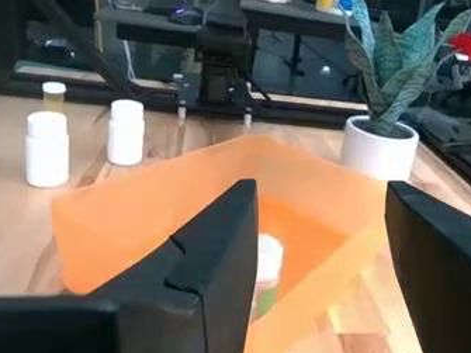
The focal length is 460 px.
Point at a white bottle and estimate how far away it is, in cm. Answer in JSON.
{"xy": [47, 161], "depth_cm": 45.4}
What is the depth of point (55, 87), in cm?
58.4
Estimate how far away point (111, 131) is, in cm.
52.9
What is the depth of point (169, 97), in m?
0.739
